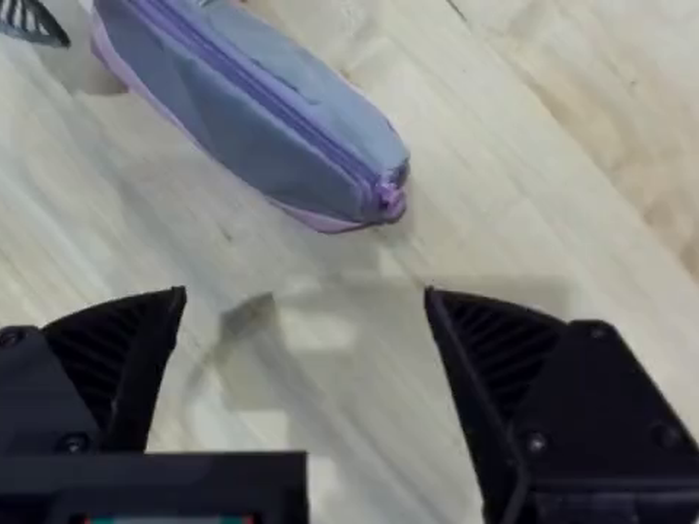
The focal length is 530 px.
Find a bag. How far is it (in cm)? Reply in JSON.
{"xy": [254, 96], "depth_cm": 26.4}
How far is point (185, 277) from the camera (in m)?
0.362
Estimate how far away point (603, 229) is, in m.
0.341
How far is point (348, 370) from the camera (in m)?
0.353
